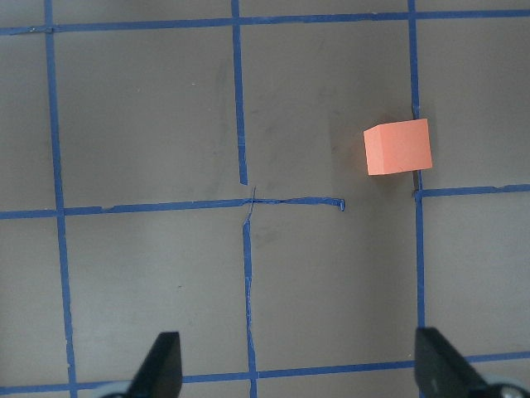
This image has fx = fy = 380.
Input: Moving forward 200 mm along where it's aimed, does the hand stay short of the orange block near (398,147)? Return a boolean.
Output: True
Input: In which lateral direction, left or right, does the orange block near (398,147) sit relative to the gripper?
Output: Right for the orange block near (398,147).
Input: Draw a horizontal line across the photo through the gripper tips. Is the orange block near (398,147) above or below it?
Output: The orange block near (398,147) appears above the gripper tips in the photo.
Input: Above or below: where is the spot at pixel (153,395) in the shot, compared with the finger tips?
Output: In the shot, the spot at pixel (153,395) is below the finger tips.
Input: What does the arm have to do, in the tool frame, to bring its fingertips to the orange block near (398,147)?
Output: Move the gripper 143 mm right, 90 mm up and 311 mm forward.
